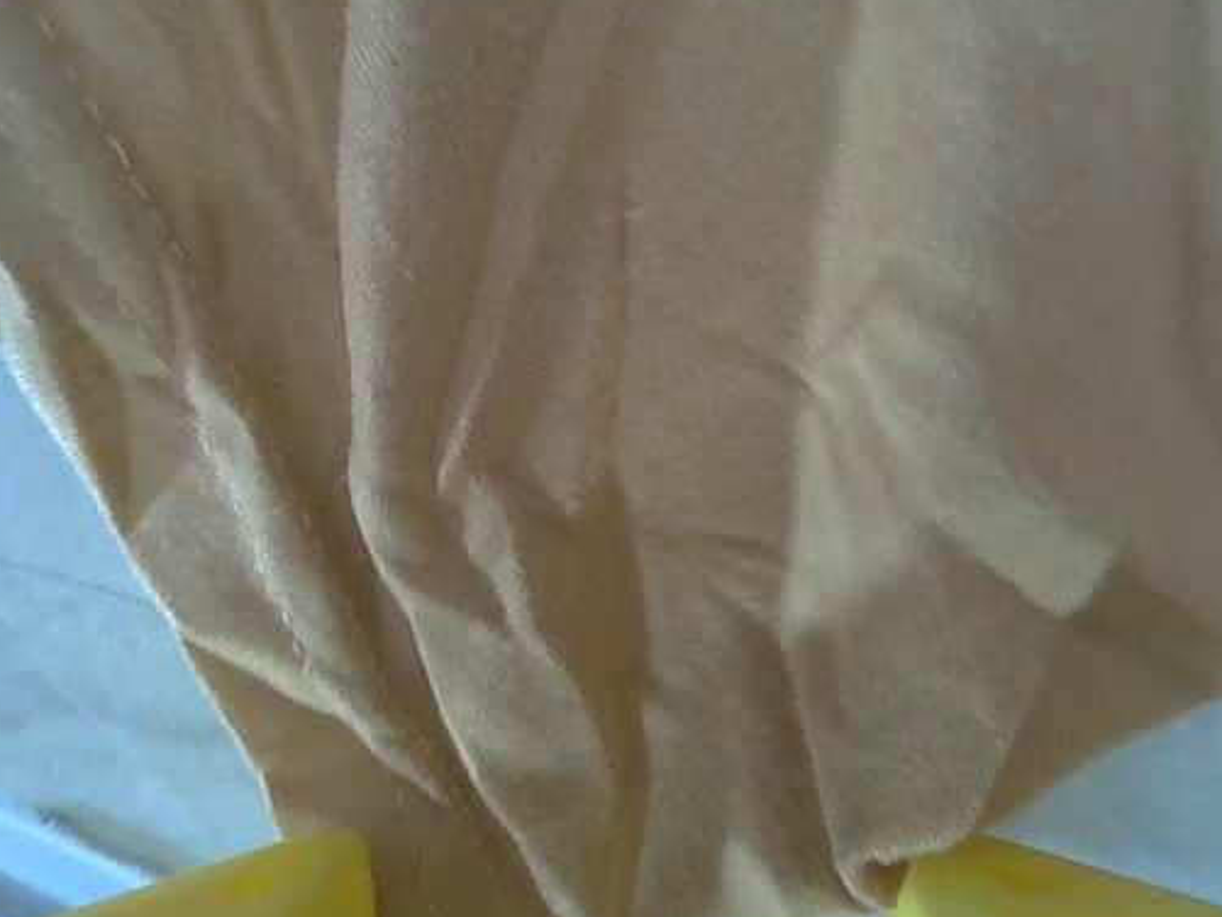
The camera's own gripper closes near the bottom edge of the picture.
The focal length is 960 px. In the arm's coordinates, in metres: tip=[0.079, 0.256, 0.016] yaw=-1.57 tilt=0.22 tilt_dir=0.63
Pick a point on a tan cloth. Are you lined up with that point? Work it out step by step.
Tan cloth: at (625, 420)
Where the gripper would land: (634, 849)
Offset right in the picture ≈ 0.000 m
Offset up in the picture ≈ 0.044 m
Picture right, in the arm's axes = (cos(yaw), sin(yaw)) = (cos(-1.57), sin(-1.57)) = (0.001, -1.000)
Picture up, in the arm's axes = (-sin(yaw), cos(yaw)) = (1.000, 0.001)
Move = offset right · picture right + offset up · picture up = 0.000 · (0.001, -1.000) + 0.044 · (1.000, 0.001) = (0.044, 0.000) m
Target = tip + move = (0.079, 0.256) + (0.044, 0.000) = (0.123, 0.256) m
Length of the move = √(0.044² + 0.000²) = 0.044 m
Lined up (within 0.02 m)? 0.044 ≥ 0.02, so no
